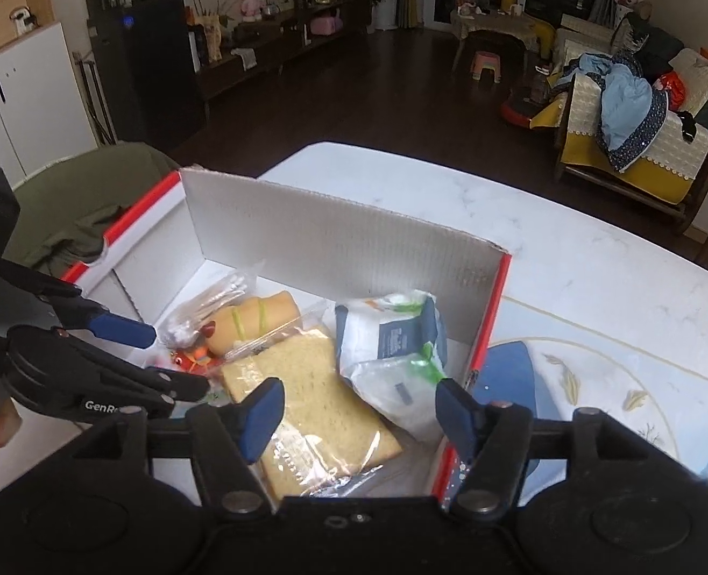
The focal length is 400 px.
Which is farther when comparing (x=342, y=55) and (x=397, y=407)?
(x=342, y=55)

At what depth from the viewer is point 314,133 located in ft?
6.770

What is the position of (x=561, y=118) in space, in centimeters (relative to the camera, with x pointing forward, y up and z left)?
(157.6, 79.2, -96.0)

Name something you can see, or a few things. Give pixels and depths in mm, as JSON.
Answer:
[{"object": "bagged bread slice", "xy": [311, 404], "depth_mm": 241}, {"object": "dark wood floor", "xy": [370, 87], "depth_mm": 2521}, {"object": "draped sofa", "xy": [639, 141], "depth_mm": 1262}, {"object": "blue-and-white plastic packet", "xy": [397, 350], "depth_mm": 249}]

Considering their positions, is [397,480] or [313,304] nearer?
[397,480]

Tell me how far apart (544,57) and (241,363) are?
4.280 meters

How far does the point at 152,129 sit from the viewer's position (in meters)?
1.842

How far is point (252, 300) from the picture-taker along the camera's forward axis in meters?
0.299

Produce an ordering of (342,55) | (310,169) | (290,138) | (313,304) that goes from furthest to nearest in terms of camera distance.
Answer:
(342,55)
(290,138)
(310,169)
(313,304)

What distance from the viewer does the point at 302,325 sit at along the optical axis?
1.012 feet

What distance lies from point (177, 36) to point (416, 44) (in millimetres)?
2484

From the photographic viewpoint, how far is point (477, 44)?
9.134 feet

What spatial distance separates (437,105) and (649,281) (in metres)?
2.282

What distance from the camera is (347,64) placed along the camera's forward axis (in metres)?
2.892

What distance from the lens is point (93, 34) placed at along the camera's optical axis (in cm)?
148.4

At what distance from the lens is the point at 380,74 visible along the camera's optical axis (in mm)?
2721

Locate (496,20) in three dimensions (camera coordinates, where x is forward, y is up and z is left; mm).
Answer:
(2644, 2219, -1168)

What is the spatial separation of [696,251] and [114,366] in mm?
2169
